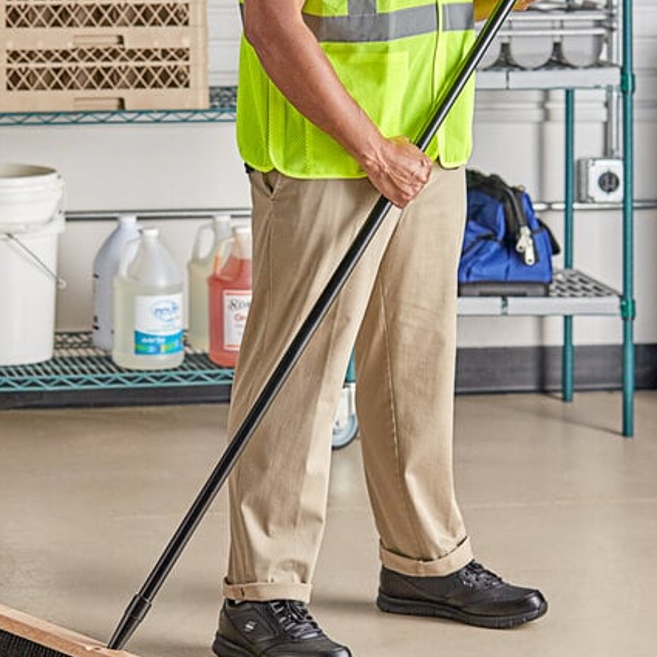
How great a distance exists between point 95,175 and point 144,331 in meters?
0.72

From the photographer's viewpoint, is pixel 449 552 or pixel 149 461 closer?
pixel 449 552

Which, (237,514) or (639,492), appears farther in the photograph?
(639,492)

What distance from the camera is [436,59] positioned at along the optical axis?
447 centimetres

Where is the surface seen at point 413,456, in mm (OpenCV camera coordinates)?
(135, 204, 4784)

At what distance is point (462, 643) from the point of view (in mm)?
4715

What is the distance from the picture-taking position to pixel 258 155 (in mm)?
4484

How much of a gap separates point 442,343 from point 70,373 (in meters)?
2.13

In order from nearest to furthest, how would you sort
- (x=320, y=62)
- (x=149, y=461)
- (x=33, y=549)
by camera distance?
(x=320, y=62)
(x=33, y=549)
(x=149, y=461)

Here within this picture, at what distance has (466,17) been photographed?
4.56 meters

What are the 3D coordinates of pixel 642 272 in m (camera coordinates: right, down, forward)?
(0.81, -0.14, 7.72)

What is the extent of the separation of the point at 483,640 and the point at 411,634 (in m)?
0.12

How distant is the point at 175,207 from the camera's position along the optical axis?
24.2 ft

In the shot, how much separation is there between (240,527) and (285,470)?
0.38ft

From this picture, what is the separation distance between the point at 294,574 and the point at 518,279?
2403mm

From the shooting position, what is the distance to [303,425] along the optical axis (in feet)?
14.8

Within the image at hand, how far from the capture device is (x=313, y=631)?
4.51 meters

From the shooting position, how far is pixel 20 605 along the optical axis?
4.99m

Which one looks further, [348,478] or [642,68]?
[642,68]

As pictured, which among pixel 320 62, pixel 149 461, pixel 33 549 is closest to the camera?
pixel 320 62

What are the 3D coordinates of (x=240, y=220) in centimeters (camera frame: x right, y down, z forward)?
(-22, -27, 736)

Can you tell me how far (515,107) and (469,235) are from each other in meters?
0.73

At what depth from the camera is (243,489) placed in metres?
4.56
